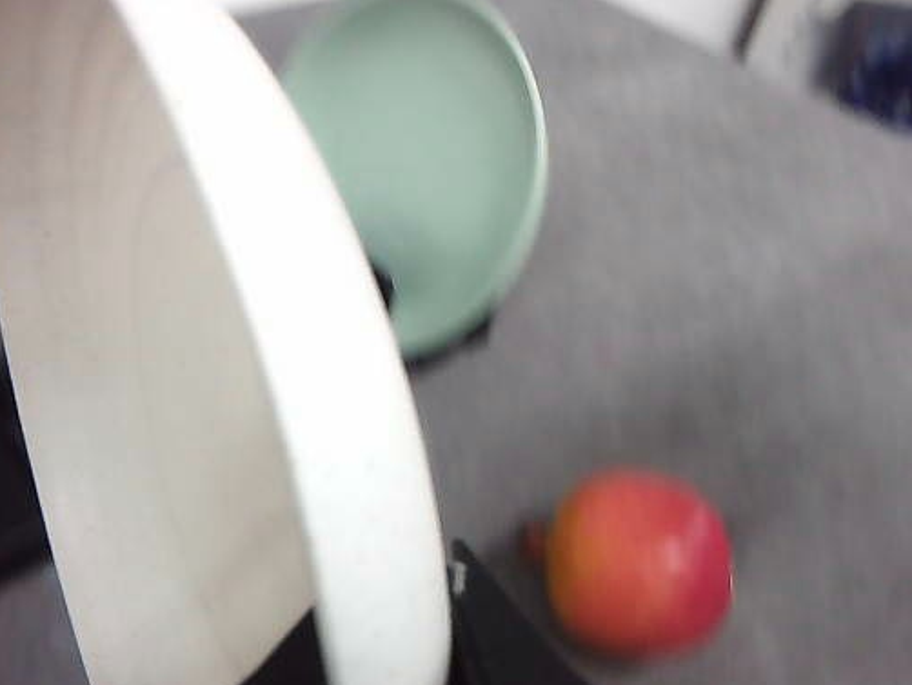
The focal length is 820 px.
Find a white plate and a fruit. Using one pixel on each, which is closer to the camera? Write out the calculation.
White plate: pixel (217, 402), depth ~ 18.3 cm
Fruit: pixel (636, 547), depth ~ 33.3 cm
Depths: 18.3 < 33.3
Answer: white plate
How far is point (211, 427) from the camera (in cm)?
18.8
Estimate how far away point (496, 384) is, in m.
0.481
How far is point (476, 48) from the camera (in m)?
0.431
